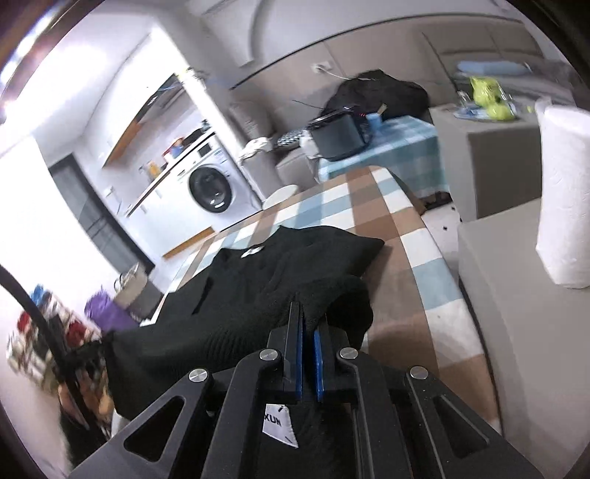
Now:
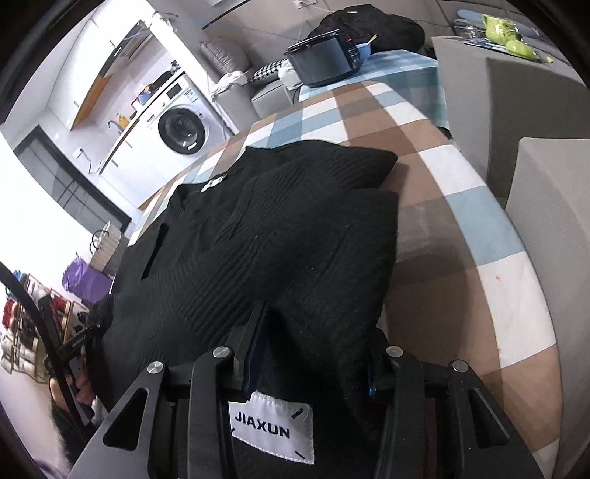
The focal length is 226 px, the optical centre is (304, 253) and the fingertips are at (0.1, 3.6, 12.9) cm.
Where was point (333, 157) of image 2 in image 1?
[340, 243]
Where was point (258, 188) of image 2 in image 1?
[290, 261]
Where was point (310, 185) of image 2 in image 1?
[327, 263]
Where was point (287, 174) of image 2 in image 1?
[310, 253]
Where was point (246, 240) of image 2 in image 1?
[284, 295]
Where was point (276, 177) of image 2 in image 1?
[302, 254]
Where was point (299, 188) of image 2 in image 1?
[320, 264]
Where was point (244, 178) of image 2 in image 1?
[278, 252]
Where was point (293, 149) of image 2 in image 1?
[315, 233]
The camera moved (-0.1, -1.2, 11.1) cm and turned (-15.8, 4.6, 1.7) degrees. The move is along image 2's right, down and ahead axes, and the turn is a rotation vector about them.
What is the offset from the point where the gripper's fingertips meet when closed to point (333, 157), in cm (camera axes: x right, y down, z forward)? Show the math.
Same point in image 1: (340, 243)
Lens distortion: too large to triangulate
Estimated depth ≈ 19.7 cm
Right of the camera ≈ 2.7 cm
Down from the camera ≈ -9.0 cm
Offset = (right, down, depth) - fingertips = (2.7, -9.0, 19.7) - (0.1, 3.6, 12.9) = (2.6, -12.6, 6.8) cm
Would closing now pinch that exact spot? no
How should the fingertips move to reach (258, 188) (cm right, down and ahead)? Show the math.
Same point in image 1: (290, 261)
Lens distortion: too large to triangulate
Estimated depth ≈ 23.8 cm
Right of the camera ≈ -5.1 cm
Down from the camera ≈ -7.2 cm
Offset = (right, down, depth) - fingertips = (-5.1, -7.2, 23.8) - (0.1, 3.6, 12.9) = (-5.2, -10.8, 10.9) cm
Would closing now pinch that exact spot? no
